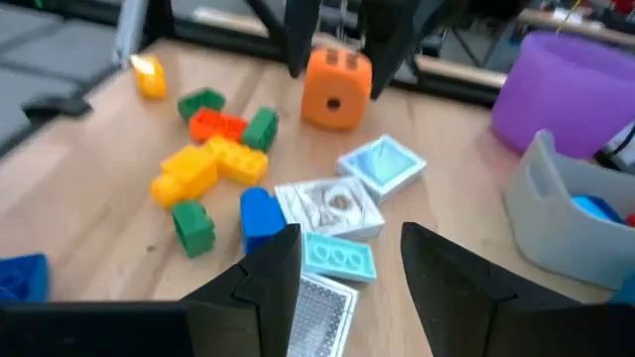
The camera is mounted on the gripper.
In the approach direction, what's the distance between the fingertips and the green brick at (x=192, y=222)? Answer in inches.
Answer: around 4.8 inches
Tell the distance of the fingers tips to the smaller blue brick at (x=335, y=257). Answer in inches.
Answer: around 6.4 inches
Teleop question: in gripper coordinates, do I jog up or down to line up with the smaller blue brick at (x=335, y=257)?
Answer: down
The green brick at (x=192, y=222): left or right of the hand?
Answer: left
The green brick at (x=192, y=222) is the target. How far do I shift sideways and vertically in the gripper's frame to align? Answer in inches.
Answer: left: 4.2 inches, down: 2.4 inches
